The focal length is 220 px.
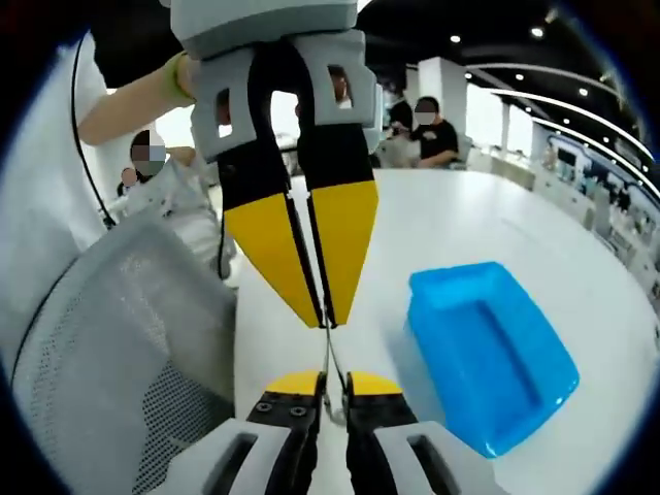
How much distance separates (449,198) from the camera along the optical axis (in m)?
0.50

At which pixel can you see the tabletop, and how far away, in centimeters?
(464, 221), 39.5 centimeters

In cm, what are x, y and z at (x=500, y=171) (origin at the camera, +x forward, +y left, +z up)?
(226.0, -243.8, 134.6)

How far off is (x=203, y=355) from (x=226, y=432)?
0.17 m

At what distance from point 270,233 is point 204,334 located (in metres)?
0.19

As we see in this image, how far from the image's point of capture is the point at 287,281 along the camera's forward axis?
0.222 feet

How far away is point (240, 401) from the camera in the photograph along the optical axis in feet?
0.48

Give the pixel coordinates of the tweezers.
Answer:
[330, 356]

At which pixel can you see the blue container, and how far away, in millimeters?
(490, 352), 163 millimeters

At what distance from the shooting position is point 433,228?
1.212 ft

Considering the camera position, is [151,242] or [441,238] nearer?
[151,242]

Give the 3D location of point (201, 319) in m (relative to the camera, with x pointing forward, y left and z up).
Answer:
(0.194, 0.137, -0.058)

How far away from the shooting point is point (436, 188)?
0.57m

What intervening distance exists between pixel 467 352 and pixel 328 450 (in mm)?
152

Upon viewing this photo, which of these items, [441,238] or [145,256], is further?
[441,238]

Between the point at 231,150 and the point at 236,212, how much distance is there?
0.079 ft

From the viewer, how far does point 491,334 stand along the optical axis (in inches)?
7.03

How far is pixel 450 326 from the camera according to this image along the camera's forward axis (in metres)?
0.20

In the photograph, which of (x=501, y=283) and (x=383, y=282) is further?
(x=383, y=282)

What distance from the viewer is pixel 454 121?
107.89 inches
